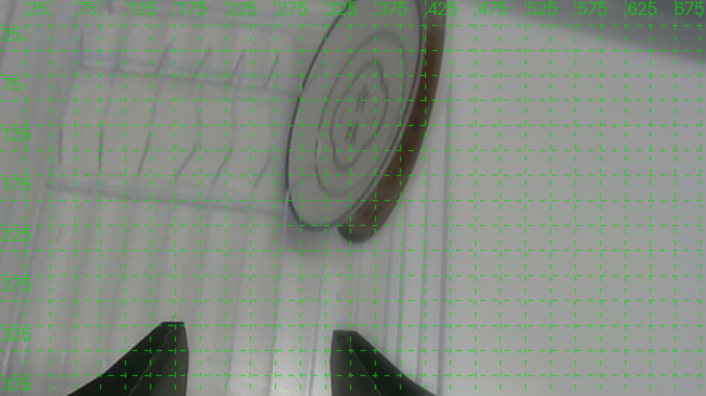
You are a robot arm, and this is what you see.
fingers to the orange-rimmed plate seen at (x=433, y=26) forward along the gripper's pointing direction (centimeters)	25.6
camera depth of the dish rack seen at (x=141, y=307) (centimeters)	48.9
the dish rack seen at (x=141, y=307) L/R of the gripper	left
